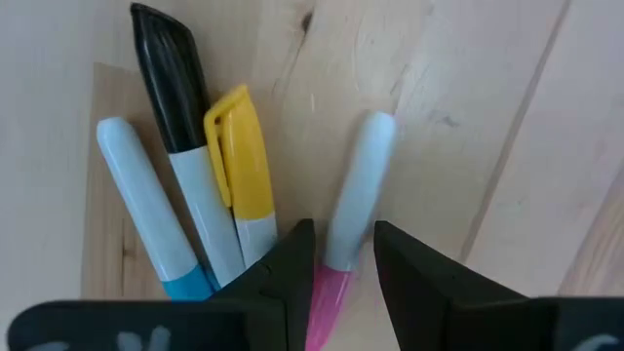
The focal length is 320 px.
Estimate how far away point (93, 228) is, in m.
0.099
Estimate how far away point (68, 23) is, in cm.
8.2
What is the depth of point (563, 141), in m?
0.105
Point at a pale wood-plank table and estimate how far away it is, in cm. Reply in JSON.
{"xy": [488, 116], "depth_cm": 10.0}
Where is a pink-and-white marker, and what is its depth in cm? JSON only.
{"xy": [353, 190], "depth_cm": 10.1}
